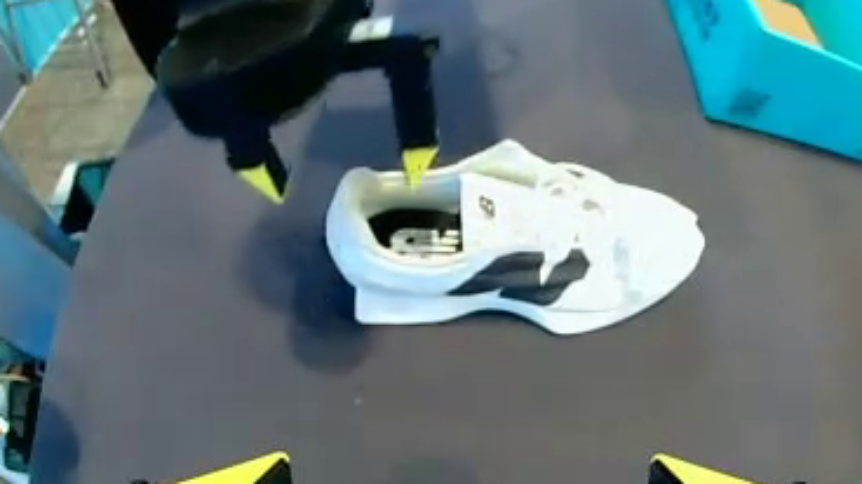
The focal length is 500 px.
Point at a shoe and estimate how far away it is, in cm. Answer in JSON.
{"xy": [534, 243], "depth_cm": 31.9}
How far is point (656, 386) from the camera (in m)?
0.369
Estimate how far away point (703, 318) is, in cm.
39.5
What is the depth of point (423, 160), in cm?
27.3
